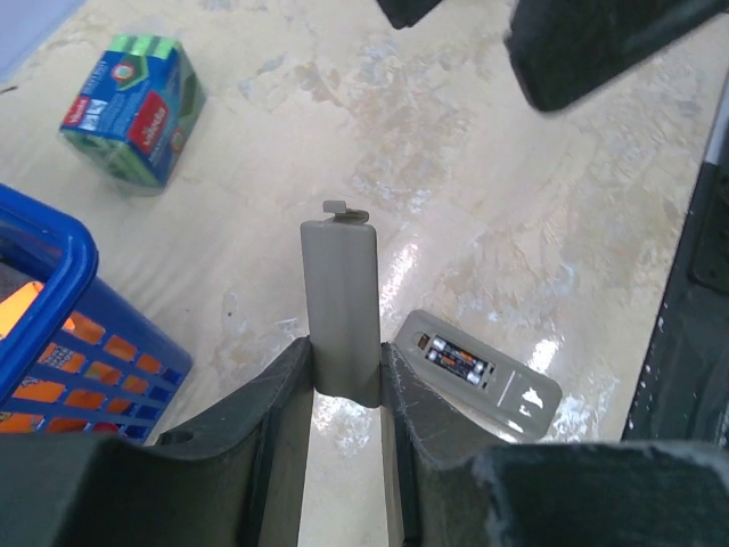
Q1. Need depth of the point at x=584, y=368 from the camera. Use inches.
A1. around 14.0 inches

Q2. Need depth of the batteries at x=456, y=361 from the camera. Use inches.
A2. around 13.5 inches

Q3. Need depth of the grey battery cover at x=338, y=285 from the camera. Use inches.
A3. around 4.9 inches

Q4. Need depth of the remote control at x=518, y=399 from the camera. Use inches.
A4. around 13.1 inches

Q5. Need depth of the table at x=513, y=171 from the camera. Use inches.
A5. around 16.7 inches

